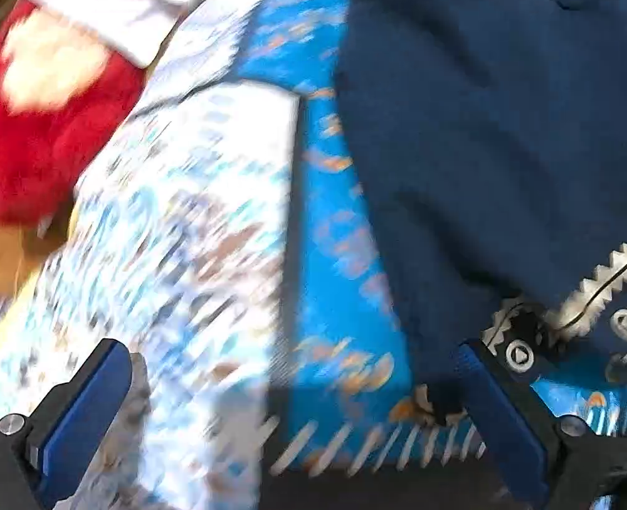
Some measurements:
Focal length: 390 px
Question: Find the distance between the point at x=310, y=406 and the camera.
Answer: Roughly 9.4 cm.

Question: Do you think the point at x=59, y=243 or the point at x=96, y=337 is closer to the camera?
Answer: Looks like the point at x=96, y=337.

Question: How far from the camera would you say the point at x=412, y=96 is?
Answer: It's 12.6 cm away.

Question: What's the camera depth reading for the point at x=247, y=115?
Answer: 13.8 cm from the camera.

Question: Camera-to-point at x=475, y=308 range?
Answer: Somewhere near 10.8 cm.

